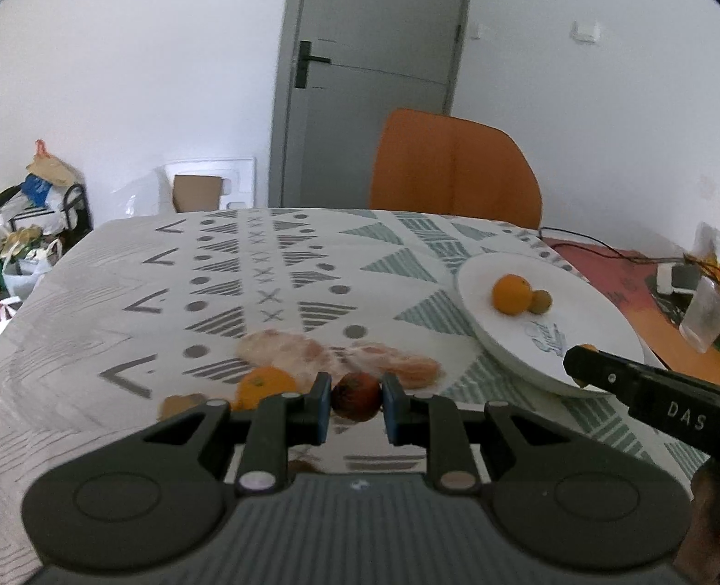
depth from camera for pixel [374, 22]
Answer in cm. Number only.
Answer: 125.9
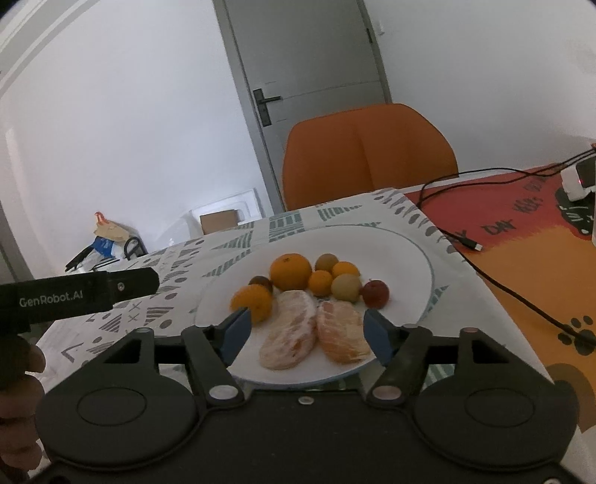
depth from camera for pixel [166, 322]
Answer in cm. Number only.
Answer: 30.1
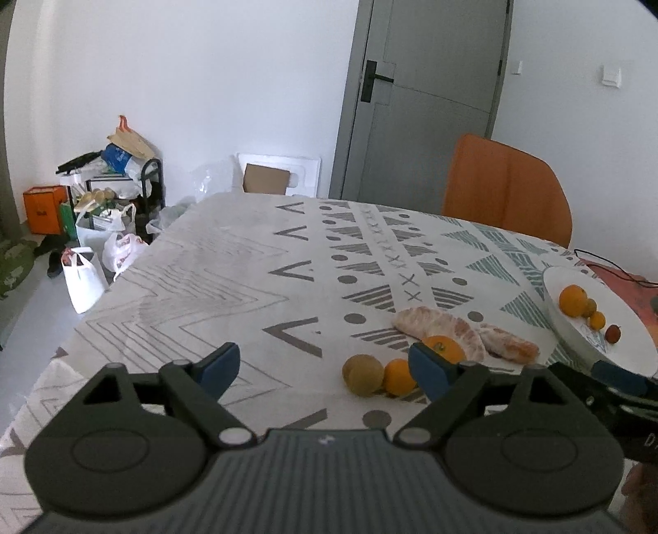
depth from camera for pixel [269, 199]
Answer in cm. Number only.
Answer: 46.7
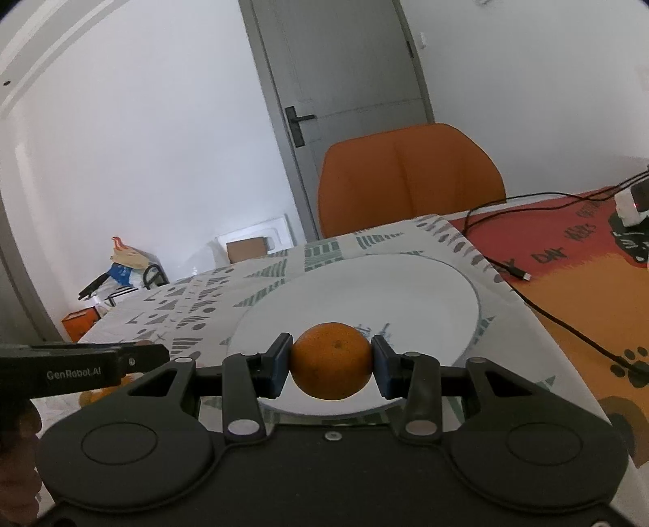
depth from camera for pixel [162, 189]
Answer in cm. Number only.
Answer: 164.9
